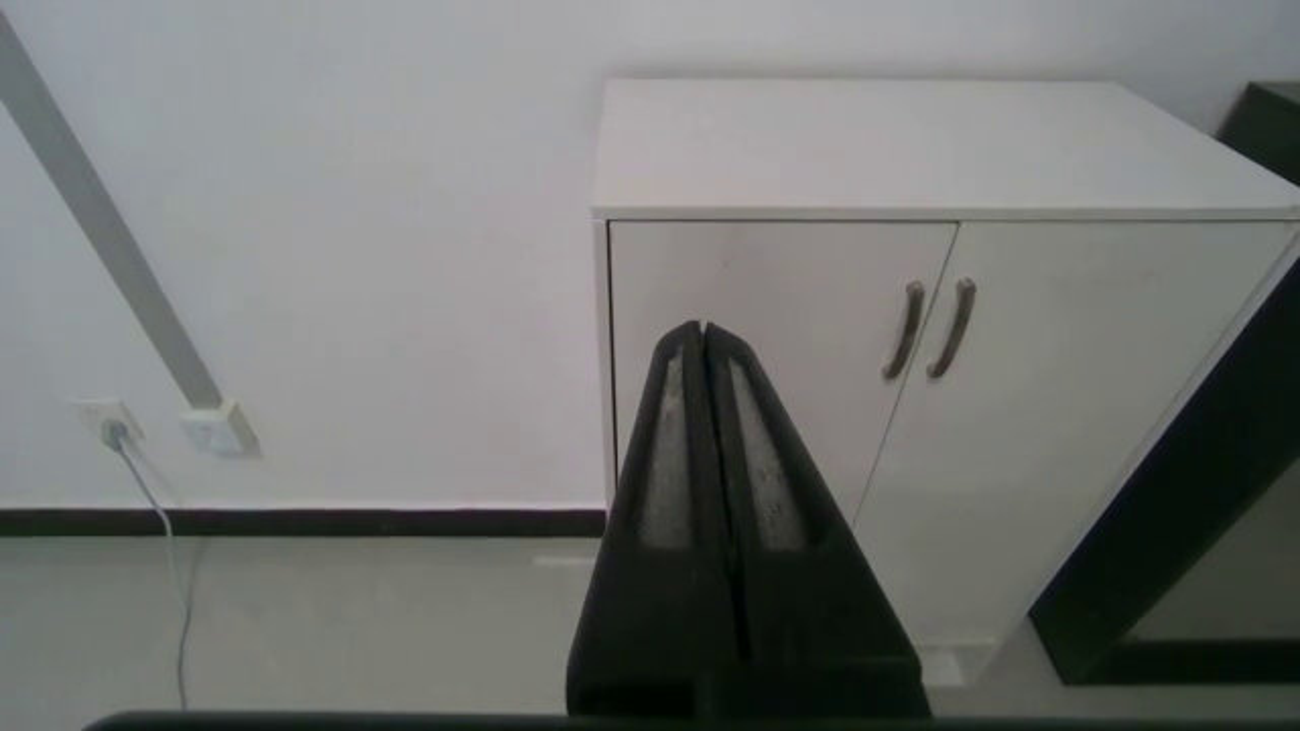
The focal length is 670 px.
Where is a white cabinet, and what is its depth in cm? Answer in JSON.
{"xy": [894, 151], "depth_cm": 51.8}
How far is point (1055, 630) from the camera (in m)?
0.96
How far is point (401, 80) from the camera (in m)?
0.65
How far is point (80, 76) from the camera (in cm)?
64.7
